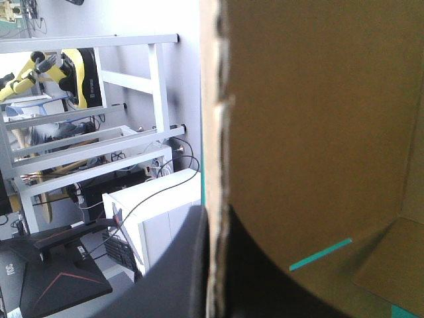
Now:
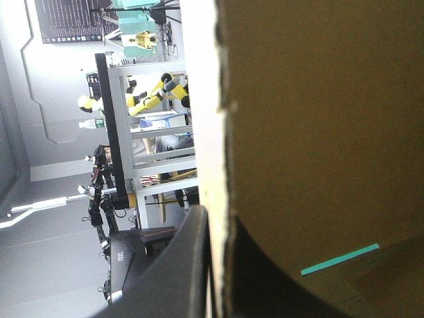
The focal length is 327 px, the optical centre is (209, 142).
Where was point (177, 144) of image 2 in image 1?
[58, 132]
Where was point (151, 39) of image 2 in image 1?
[14, 10]
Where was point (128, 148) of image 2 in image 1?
[4, 143]
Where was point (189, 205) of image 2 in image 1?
[84, 199]
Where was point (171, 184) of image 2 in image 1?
[62, 179]
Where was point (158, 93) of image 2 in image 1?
[29, 75]
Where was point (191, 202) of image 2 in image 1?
[86, 196]
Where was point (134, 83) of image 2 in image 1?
out of view
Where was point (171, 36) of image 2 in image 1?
[36, 7]
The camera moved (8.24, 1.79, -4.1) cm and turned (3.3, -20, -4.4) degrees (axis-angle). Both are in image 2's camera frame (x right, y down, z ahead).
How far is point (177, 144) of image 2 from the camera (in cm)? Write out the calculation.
Same point in image 1: (58, 132)
Lens distortion: small
With the camera's turn undone = (58, 132) rotated by (-3.3, 20, 4.4) degrees = (182, 145)
Shift in x = 182 - 177 = 5 px, too small to triangulate
Estimated depth ≈ 382.7 cm
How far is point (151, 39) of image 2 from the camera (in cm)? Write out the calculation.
Same point in image 1: (14, 10)
Lens distortion: small
With the camera's turn undone = (14, 10) rotated by (-3.3, 20, 4.4) degrees = (157, 37)
Shift in x = 157 - 151 = 6 px, too small to triangulate
Estimated depth ≈ 363.1 cm
